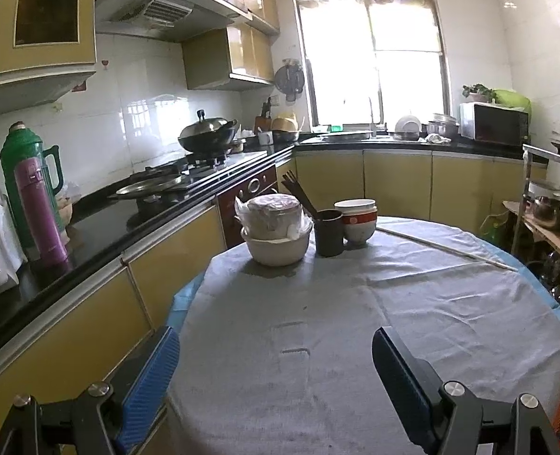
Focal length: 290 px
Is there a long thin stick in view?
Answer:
yep
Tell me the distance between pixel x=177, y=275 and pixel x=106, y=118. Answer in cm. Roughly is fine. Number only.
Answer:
86
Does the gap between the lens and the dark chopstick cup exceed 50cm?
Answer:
yep
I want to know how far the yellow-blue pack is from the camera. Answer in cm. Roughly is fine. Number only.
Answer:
no yellow-blue pack in view
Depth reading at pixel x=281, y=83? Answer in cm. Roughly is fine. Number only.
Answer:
214
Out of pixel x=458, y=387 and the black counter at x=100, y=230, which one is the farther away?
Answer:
black counter at x=100, y=230
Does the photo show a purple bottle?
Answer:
yep
